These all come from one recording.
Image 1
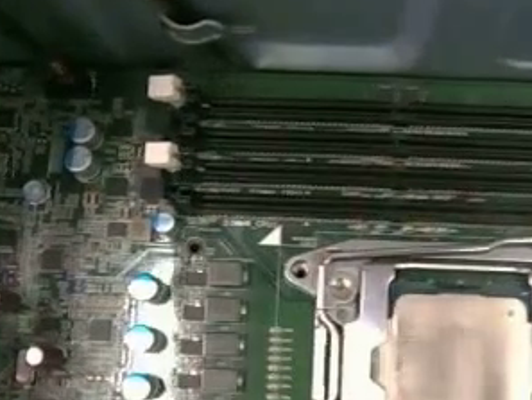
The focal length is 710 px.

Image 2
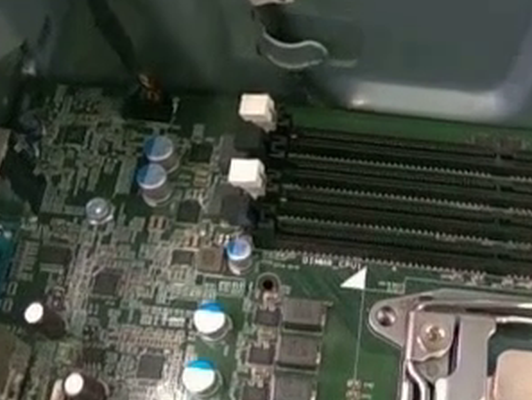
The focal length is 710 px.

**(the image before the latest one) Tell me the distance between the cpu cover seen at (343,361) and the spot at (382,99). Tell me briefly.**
0.081 metres

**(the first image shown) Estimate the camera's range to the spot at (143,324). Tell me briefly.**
0.212 metres.

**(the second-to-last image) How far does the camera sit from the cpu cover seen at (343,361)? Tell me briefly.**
Maybe 0.201 metres.

